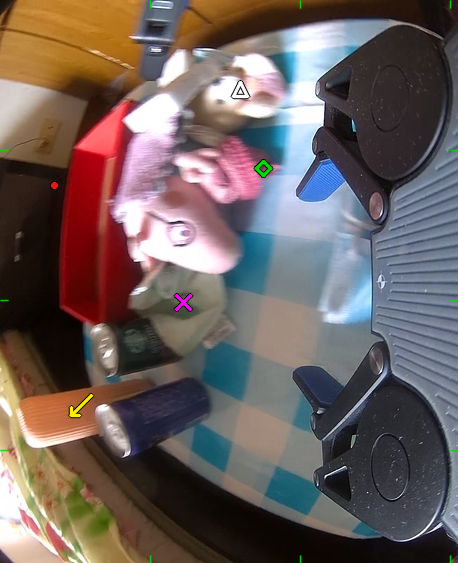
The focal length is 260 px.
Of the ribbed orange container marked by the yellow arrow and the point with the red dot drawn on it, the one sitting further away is the point with the red dot drawn on it.
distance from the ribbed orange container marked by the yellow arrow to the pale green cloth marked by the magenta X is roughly 18 cm
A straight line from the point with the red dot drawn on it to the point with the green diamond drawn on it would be 80 cm long.
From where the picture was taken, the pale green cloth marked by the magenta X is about 26 cm away.
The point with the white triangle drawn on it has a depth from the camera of 19 cm.
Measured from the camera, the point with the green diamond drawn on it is 21 cm away.
